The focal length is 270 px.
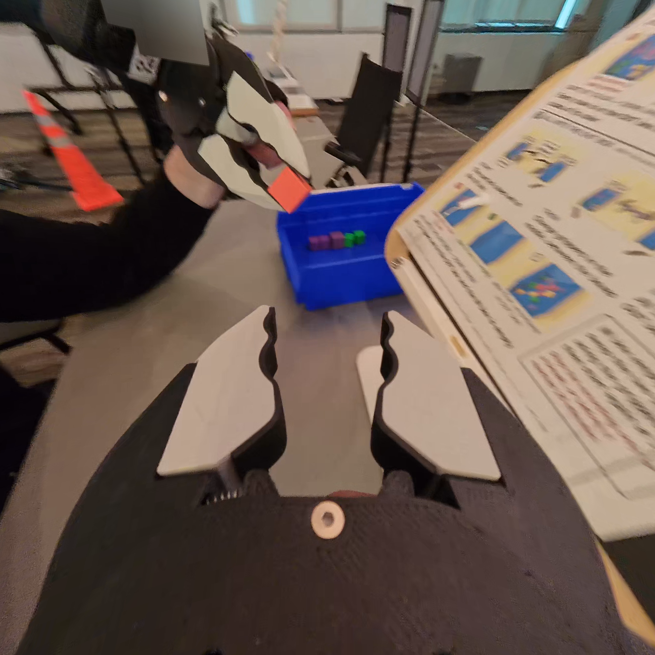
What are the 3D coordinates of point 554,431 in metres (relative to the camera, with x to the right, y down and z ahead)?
(0.134, 0.061, 0.163)

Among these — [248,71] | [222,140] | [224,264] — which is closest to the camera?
[248,71]

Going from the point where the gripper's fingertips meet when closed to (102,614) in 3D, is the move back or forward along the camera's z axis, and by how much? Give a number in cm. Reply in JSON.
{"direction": "back", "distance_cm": 10.5}

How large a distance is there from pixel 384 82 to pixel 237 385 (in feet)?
4.509

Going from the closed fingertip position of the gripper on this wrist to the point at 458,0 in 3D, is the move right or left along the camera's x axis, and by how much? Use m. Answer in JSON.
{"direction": "right", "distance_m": 1.813}

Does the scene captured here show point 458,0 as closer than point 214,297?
No

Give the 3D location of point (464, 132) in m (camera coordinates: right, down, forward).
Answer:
(1.765, -2.514, 3.550)

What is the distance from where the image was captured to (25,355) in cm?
137.3

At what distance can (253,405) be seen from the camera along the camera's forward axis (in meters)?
0.077

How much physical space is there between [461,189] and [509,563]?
11.73 inches

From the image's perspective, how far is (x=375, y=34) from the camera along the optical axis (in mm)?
3901

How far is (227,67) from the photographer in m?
0.216

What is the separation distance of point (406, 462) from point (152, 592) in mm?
53

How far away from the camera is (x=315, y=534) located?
4.9 cm

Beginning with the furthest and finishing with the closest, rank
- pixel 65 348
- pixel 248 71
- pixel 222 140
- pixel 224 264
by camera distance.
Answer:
pixel 65 348 > pixel 224 264 > pixel 222 140 > pixel 248 71

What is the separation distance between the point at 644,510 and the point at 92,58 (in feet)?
1.321

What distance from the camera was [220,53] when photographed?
0.703ft

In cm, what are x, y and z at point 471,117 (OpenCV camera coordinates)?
(207.6, -302.0, 395.9)

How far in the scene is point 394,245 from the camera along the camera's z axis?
1.002 feet

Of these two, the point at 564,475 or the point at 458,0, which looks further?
the point at 458,0

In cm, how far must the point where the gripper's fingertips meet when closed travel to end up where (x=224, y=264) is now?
46.3

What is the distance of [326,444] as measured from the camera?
0.329 metres

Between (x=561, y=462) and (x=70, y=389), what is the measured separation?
524 millimetres

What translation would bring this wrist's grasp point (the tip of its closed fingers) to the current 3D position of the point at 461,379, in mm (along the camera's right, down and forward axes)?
(42, 24, -58)

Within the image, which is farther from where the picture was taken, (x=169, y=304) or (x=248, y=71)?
(x=169, y=304)

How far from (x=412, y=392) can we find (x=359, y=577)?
0.048m

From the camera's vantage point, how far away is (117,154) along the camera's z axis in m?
3.030
